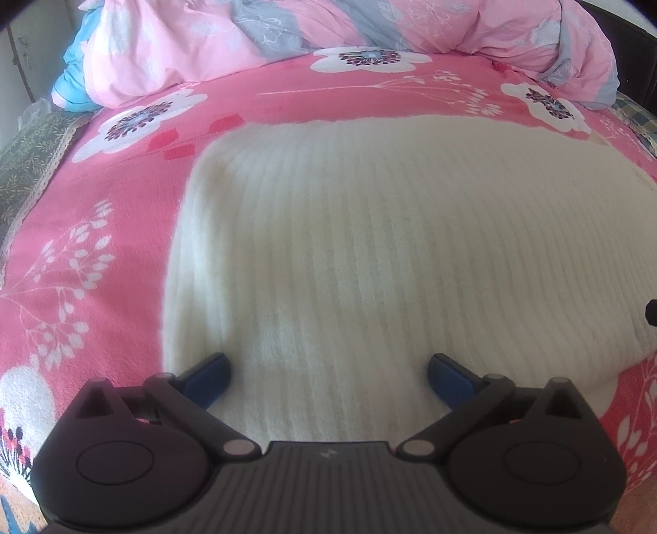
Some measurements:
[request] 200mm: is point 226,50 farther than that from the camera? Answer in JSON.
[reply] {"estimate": true}
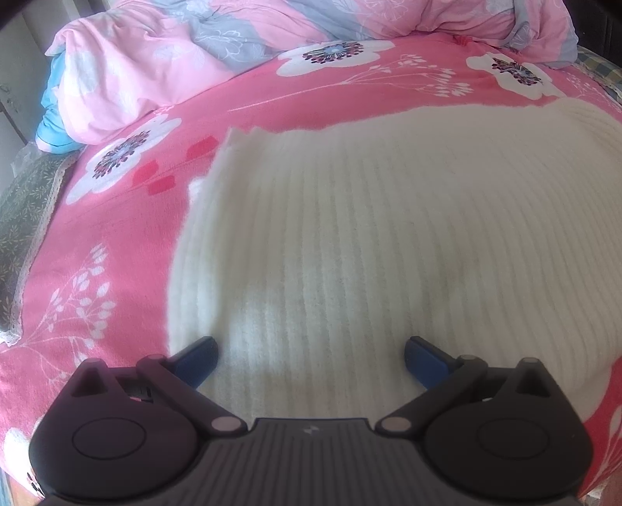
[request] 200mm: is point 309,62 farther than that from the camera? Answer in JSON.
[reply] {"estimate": true}
